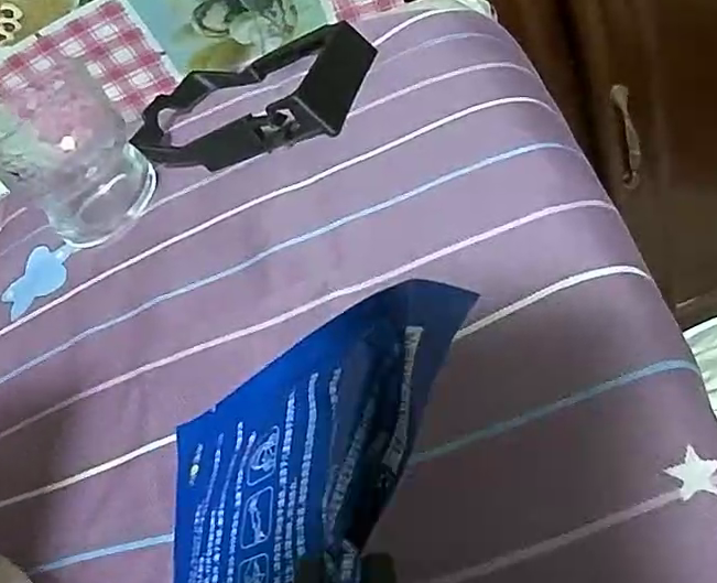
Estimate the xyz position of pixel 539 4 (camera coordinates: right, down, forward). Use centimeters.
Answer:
(13.6, -22.2, 47.1)

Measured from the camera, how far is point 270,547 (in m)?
0.118

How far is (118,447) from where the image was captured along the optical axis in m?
0.275

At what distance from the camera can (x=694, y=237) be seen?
2.144 ft

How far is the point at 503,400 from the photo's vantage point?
0.221 meters

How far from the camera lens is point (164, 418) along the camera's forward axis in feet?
0.905

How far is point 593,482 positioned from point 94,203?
1.027 feet

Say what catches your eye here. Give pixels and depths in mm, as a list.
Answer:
- brown wooden cabinet [707, 7]: 460 mm
- purple striped tablecloth [509, 472]: 204 mm
- blue printed pouch [299, 461]: 121 mm

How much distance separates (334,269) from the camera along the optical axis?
0.964ft

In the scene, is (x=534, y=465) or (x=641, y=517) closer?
(x=641, y=517)

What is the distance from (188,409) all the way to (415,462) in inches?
4.15

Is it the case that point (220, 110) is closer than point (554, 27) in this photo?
Yes

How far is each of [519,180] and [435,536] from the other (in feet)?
0.523

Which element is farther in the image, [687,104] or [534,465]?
[687,104]

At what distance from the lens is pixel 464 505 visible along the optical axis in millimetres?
202

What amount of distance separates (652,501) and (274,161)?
268mm

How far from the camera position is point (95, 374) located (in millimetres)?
315

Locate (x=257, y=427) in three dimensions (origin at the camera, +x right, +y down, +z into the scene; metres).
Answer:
(-0.021, 0.028, 0.137)
